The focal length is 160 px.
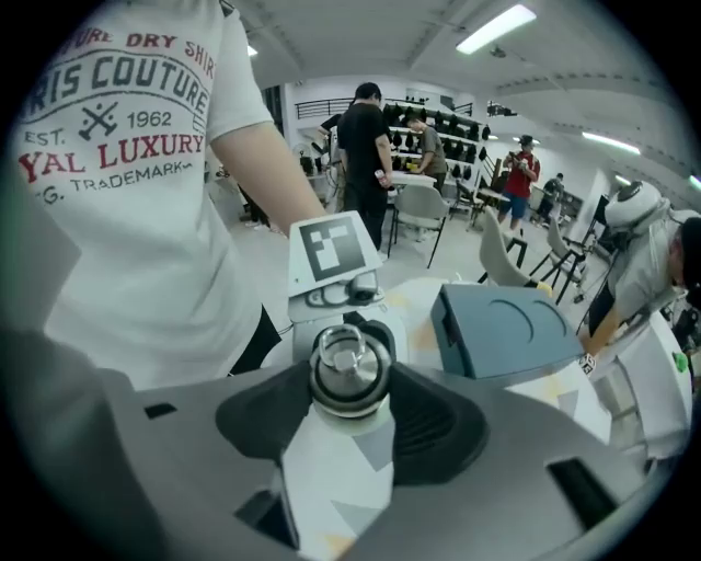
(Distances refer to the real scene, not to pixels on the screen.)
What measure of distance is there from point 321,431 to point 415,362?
15.7cm

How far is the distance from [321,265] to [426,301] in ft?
0.806

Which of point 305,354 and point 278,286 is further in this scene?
point 278,286

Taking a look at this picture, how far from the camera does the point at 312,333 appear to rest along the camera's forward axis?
0.157 metres

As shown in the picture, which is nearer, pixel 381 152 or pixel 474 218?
pixel 381 152

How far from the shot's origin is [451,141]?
6.843ft

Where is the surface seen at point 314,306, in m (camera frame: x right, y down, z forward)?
(-0.039, 0.024, 0.160)

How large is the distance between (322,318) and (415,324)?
0.179 metres

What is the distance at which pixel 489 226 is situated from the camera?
0.628 meters

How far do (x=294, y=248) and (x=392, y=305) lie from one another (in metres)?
0.226

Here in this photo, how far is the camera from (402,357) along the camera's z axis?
6.61 inches

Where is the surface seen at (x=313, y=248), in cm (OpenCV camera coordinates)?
(-3.6, -3.0, 14.2)

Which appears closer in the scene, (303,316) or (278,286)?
(303,316)

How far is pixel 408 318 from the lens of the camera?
0.928ft

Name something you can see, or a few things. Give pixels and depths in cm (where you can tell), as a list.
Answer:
- box (504, 328): 17.2 cm
- lid (347, 371)

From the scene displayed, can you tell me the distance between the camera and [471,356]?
151mm

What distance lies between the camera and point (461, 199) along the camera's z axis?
244.9 cm

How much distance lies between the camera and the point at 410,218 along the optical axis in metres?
1.370
